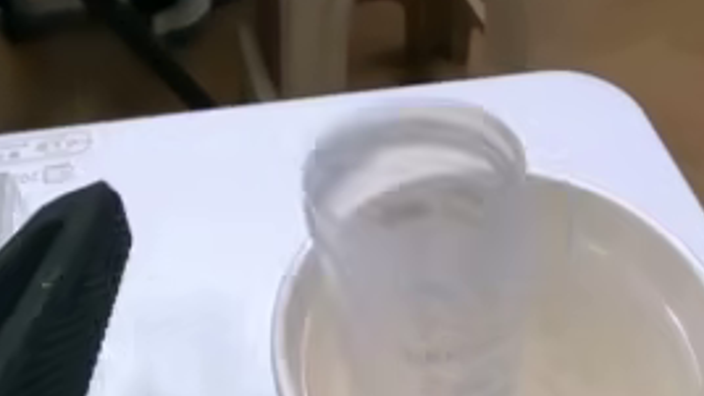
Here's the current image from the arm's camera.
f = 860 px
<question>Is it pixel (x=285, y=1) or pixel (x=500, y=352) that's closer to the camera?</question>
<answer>pixel (x=500, y=352)</answer>
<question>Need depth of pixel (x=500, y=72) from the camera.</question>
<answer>112.1 cm</answer>
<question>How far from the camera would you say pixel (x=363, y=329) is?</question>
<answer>14.7 cm</answer>
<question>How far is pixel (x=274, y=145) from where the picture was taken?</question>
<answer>29.9 cm</answer>
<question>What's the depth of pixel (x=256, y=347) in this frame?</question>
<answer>24.3 cm</answer>
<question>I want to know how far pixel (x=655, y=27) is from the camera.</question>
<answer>155.0 cm</answer>
